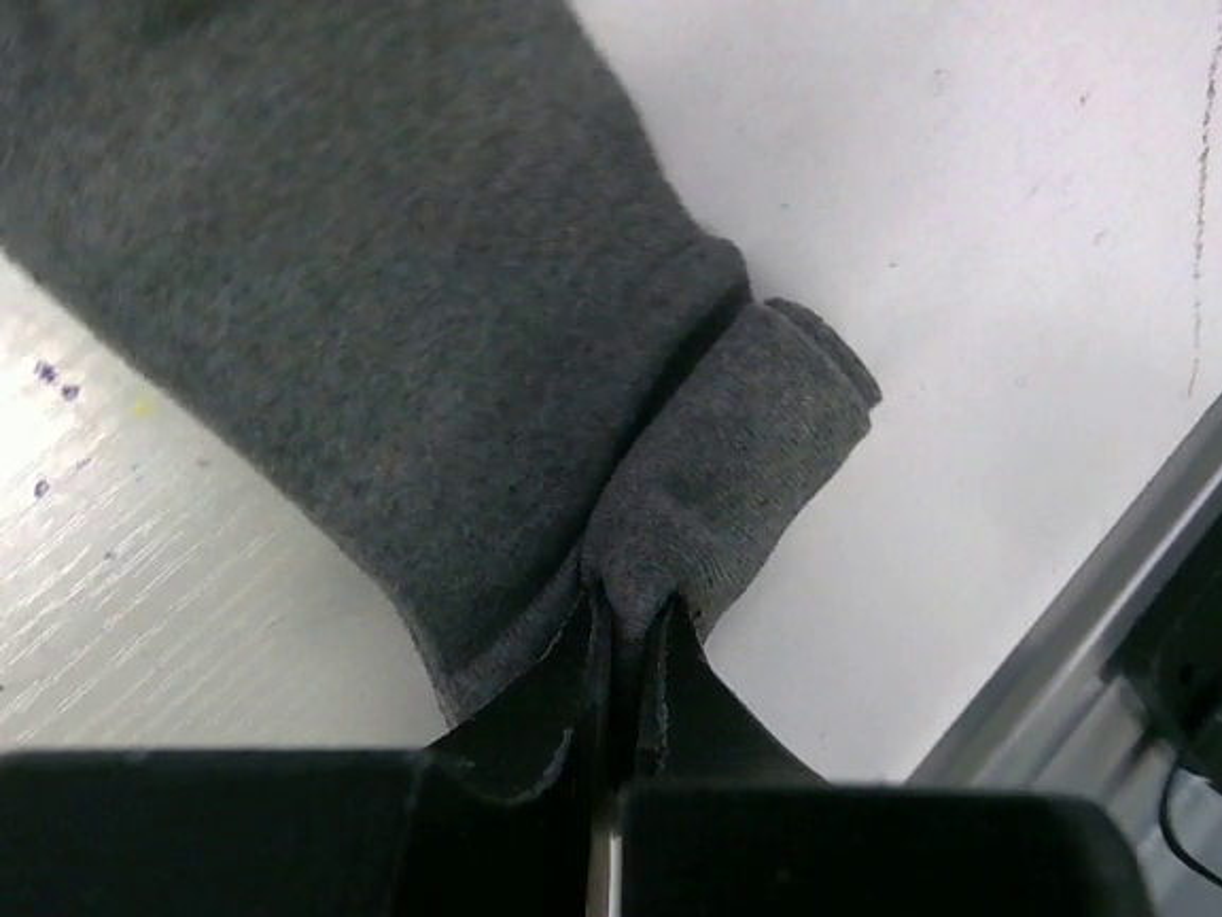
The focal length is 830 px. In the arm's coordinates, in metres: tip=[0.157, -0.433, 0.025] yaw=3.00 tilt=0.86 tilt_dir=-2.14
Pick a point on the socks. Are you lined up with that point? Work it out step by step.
Socks: pixel (361, 277)
Spot straight below the gripper: (617, 598)
Offset right in the picture ≈ -0.046 m
Offset up in the picture ≈ 0.057 m
Picture right, in the arm's axes = (cos(yaw), sin(yaw)) = (cos(3.00), sin(3.00)) = (-0.990, 0.141)
Picture up, in the arm's axes = (-sin(yaw), cos(yaw)) = (-0.141, -0.990)
Move = offset right * picture right + offset up * picture up = -0.046 * (-0.990, 0.141) + 0.057 * (-0.141, -0.990) = (0.038, -0.063) m
New position = tip + move = (0.157, -0.433) + (0.038, -0.063) = (0.195, -0.496) m
Length of the move = sqrt(0.038^2 + (-0.063)^2) = 0.074 m
Lined up (within 0.02 m)? 0.074 >= 0.02, so no
